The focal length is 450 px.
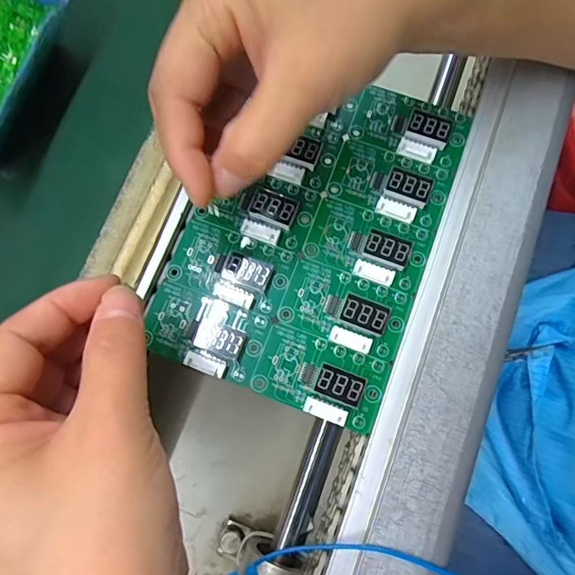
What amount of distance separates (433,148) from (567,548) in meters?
0.287

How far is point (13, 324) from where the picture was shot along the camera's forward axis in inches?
6.14

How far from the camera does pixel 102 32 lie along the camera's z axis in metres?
0.263

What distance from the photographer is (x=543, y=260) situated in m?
0.389

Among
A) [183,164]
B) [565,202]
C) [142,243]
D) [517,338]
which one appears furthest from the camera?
[565,202]

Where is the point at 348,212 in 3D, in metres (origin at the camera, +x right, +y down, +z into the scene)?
(0.032, -0.040, 0.242)

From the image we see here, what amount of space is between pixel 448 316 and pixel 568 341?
182 mm

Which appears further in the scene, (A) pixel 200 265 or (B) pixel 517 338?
(B) pixel 517 338

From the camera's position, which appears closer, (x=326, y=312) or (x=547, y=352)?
(x=326, y=312)

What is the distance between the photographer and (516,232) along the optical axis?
229mm

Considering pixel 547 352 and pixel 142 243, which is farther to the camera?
pixel 547 352

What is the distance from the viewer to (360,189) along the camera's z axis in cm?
24.6

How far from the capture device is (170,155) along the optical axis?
0.171m

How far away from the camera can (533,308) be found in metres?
0.368

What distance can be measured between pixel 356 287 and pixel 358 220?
0.119 ft

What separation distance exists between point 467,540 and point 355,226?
0.956 ft

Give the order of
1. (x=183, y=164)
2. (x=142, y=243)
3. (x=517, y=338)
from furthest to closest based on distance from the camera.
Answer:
(x=517, y=338), (x=142, y=243), (x=183, y=164)

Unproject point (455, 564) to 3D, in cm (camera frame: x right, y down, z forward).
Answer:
(13.8, 22.7, 37.2)

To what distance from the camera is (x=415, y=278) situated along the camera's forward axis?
235 millimetres

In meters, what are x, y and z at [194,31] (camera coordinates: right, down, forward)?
(-0.032, -0.088, 0.157)

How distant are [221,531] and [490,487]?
0.690 feet

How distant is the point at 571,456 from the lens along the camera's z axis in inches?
12.13

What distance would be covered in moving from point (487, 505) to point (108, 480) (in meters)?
0.329
